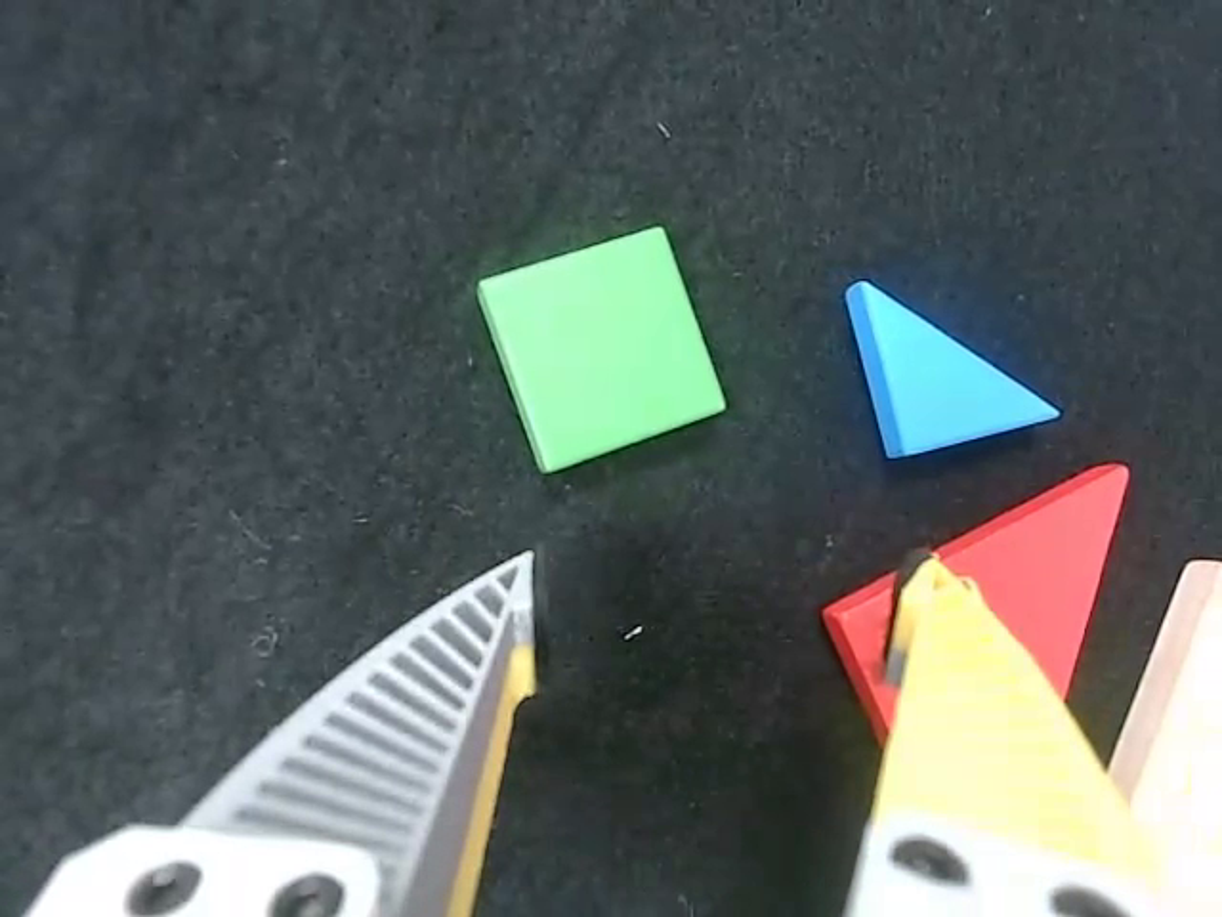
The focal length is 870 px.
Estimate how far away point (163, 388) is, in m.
0.15
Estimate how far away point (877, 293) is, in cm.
16.4
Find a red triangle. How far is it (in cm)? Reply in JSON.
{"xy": [1037, 558], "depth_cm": 16.3}
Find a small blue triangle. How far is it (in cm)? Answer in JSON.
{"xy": [940, 396], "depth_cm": 16.4}
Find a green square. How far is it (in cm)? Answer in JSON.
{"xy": [596, 333], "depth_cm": 15.2}
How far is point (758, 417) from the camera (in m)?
0.17
